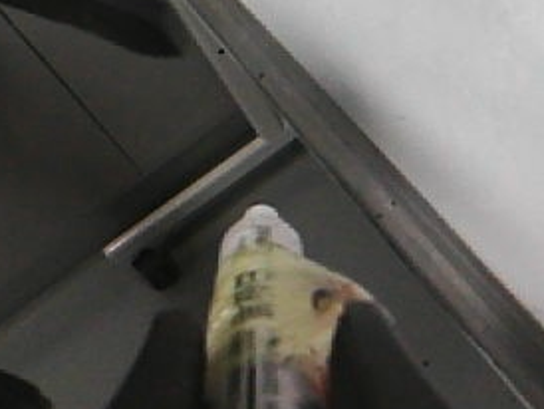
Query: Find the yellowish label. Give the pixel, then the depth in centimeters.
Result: (259, 280), 12.5 centimeters
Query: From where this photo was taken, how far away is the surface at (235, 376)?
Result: roughly 10.6 centimeters
